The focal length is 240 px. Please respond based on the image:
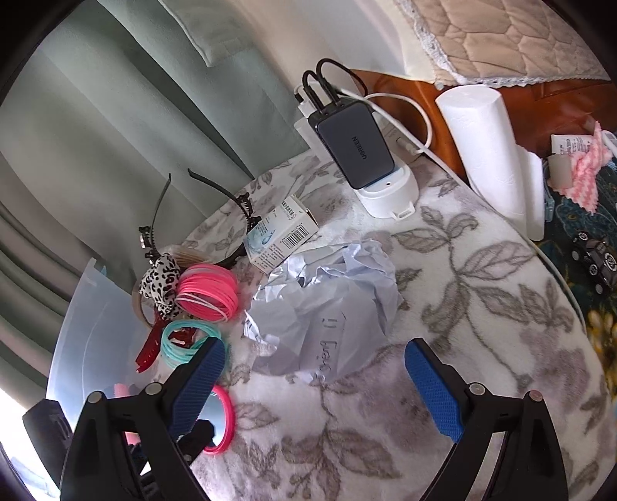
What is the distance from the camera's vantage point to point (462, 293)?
0.369ft

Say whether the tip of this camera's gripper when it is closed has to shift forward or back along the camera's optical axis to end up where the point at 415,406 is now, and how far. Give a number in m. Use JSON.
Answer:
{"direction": "back", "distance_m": 0.032}

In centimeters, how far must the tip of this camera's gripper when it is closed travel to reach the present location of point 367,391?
4.7

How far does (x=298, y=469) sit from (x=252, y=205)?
0.299m

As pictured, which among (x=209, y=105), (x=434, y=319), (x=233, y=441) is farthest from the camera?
(x=209, y=105)

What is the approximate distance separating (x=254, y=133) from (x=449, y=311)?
328 millimetres

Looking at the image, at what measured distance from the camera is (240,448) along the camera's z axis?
0.435 feet

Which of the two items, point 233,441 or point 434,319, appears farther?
point 233,441

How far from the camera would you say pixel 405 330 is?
121 mm

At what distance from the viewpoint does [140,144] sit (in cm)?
24.0

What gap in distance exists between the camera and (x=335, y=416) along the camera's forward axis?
4.54 inches

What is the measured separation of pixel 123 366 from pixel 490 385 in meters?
0.428

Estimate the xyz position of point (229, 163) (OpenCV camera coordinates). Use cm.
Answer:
(-12.3, -15.5, 32.1)

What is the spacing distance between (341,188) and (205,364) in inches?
7.55

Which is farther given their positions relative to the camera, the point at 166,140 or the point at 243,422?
the point at 166,140

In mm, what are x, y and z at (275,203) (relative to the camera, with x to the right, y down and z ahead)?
(-41, -74, 272)

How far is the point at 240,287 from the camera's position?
0.747 ft

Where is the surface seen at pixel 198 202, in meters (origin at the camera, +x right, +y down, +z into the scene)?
(-0.187, -0.107, 0.354)

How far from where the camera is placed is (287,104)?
28.3 cm

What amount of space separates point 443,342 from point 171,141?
0.374 metres

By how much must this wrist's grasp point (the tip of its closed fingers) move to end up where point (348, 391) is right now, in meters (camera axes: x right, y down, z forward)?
(0.021, 0.035, -0.009)

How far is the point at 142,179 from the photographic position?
294 millimetres

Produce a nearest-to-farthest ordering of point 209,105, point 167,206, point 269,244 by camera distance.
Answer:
1. point 269,244
2. point 209,105
3. point 167,206

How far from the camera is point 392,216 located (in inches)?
6.49

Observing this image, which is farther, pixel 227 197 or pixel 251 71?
pixel 227 197

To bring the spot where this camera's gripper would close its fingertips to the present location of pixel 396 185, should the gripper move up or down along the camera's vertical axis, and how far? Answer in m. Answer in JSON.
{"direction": "up", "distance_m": 0.094}

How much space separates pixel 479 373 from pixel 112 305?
456 millimetres
